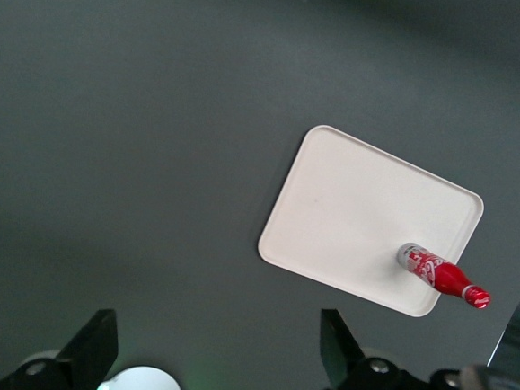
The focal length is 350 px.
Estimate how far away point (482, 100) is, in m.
0.61
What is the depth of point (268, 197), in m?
0.61
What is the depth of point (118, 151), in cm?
56.9
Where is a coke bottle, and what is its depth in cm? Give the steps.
Position in the image: (441, 274)
Opposite edges: (436, 290), (451, 263)
Apparent size = sqrt((451 - 436)^2 + (290 - 263)^2) = 31 px
Physical size: about 4.8 cm
Depth = focal length * physical size / apparent size = 350 * 4.8 / 31 = 54.2 cm
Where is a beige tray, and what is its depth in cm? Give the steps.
Position in the image: (349, 223)
Opposite edges: (341, 289), (400, 160)
Apparent size = sqrt((400 - 341)^2 + (289 - 160)^2) = 142 px
Physical size: about 26.0 cm
Depth = focal length * physical size / apparent size = 350 * 26.0 / 142 = 64.1 cm
